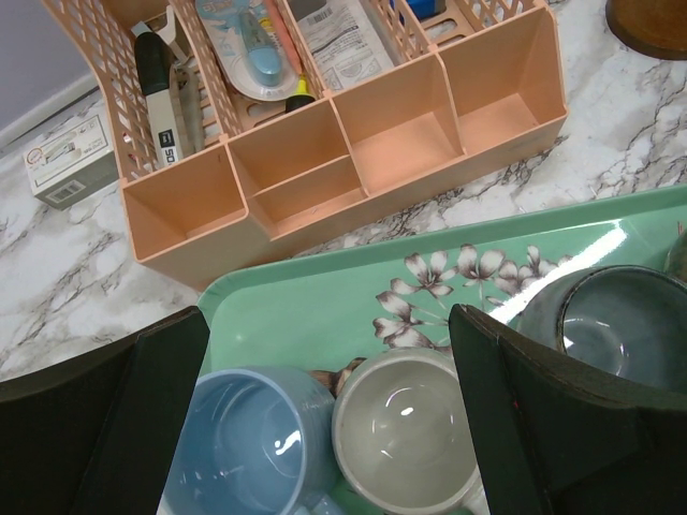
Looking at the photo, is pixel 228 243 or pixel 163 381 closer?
pixel 163 381

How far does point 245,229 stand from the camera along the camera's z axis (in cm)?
28.8

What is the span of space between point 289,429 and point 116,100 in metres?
0.300

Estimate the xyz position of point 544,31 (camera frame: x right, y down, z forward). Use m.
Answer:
(0.141, -0.165, 0.297)

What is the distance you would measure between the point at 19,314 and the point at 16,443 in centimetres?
40.5

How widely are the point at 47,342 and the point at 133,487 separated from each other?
0.345 meters

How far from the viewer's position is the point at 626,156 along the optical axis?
0.335 meters

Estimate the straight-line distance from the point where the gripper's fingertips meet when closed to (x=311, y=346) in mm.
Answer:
183

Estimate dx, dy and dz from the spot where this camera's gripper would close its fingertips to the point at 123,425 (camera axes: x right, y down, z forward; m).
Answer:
(-0.044, 0.018, -0.054)

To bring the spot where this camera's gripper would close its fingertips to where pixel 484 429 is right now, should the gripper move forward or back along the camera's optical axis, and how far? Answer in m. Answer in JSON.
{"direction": "back", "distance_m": 0.035}

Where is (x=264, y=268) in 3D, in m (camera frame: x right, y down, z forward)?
(-0.066, 0.004, 0.338)

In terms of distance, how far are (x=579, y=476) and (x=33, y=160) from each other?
48.6cm

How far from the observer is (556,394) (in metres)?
0.075

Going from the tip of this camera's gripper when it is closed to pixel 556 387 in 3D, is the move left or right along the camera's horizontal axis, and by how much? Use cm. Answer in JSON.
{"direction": "right", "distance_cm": 4.5}

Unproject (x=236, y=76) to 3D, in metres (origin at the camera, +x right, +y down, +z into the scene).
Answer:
(-0.103, -0.174, 0.390)

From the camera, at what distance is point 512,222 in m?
0.319

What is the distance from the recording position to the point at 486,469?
0.113m

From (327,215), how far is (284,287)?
71mm

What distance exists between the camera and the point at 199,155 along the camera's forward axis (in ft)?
0.965

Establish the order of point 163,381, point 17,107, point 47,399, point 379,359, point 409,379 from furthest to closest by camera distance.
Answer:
1. point 17,107
2. point 409,379
3. point 379,359
4. point 163,381
5. point 47,399

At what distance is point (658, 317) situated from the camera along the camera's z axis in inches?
9.55

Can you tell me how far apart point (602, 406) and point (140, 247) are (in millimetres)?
289

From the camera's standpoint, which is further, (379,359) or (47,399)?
(379,359)

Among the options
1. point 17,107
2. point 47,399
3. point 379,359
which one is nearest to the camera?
point 47,399

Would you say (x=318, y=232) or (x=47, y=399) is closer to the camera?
(x=47, y=399)

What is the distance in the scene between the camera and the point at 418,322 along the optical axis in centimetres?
31.7

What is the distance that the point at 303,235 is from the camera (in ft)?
1.080
